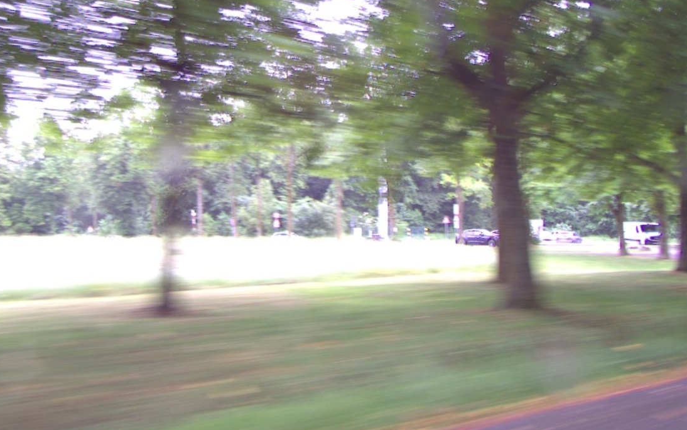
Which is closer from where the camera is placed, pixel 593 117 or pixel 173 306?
pixel 173 306

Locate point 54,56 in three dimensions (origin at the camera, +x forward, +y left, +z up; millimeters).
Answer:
(13545, 6720, 3544)

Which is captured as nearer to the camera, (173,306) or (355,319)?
(355,319)

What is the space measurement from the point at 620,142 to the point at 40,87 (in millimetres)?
15918

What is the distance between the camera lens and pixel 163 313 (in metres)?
10.4

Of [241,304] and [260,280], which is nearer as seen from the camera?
[241,304]

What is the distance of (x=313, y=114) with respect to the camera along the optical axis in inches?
549

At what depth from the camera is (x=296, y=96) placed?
1457 centimetres

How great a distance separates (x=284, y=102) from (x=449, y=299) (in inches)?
239

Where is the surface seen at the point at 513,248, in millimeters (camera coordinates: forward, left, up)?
(10982, -2807, -529)

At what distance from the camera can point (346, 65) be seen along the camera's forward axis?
13.4 m

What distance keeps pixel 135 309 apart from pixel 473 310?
5850 millimetres

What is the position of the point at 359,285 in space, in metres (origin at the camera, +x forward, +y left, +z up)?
(16.51, -0.37, -1.78)

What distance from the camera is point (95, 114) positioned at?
48.2ft

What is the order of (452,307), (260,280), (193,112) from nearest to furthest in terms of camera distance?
(452,307), (193,112), (260,280)

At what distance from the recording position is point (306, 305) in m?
11.5

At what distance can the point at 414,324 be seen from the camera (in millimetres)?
9364

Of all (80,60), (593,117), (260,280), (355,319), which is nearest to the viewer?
(355,319)

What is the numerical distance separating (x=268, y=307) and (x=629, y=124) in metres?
11.8

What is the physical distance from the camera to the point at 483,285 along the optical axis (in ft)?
53.0

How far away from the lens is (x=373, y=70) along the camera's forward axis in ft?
51.5

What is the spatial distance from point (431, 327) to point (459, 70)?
4.49 metres

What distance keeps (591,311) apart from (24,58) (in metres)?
11.5
